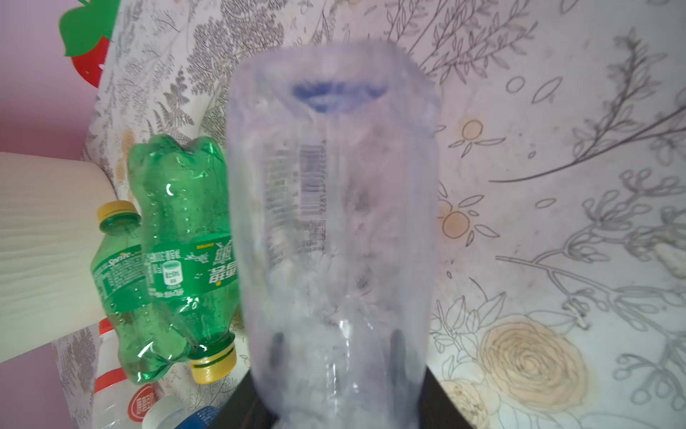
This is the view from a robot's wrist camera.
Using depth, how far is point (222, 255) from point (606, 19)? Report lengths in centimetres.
approx 21.7 centimetres

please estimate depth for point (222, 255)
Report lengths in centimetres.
It's 16.7 centimetres away.

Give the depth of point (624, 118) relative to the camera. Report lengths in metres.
0.088 metres or so.

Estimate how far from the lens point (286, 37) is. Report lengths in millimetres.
Close to 162 millimetres.

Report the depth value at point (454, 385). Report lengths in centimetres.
About 12.4 centimetres from the camera.

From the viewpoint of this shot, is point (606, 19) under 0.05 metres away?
No

